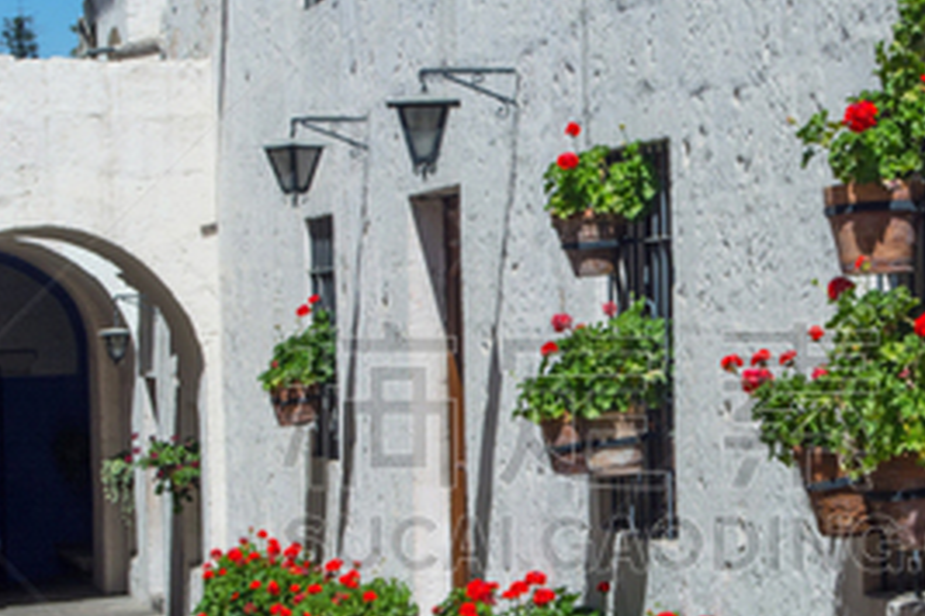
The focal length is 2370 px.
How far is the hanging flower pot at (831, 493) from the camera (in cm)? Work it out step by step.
Opposite edges: (819, 448), (846, 538)
Actual size: about 26.5 cm
Size in the image = sqrt((846 - 819)^2 + (538 - 448)^2) = 94 px
Depth = focal length * actual size / size in the image = 2370 * 26.5 / 94 = 668.1 cm
